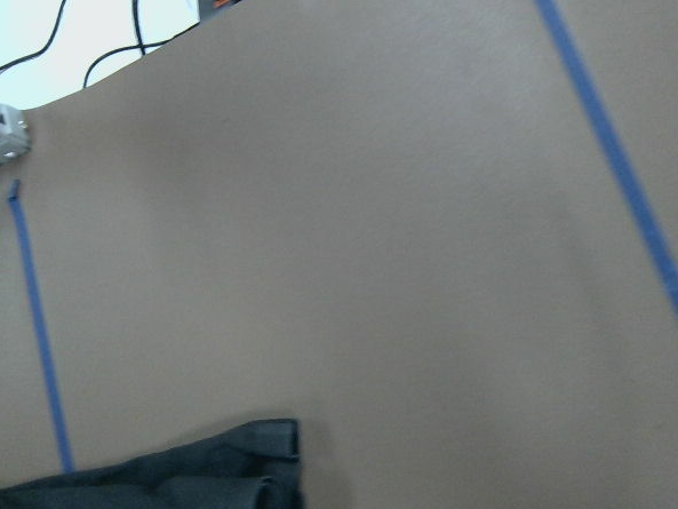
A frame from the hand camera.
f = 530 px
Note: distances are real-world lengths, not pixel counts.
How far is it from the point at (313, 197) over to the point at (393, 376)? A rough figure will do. 0.12 m
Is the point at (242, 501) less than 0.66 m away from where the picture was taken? Yes
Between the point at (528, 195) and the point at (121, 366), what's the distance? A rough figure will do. 0.29 m
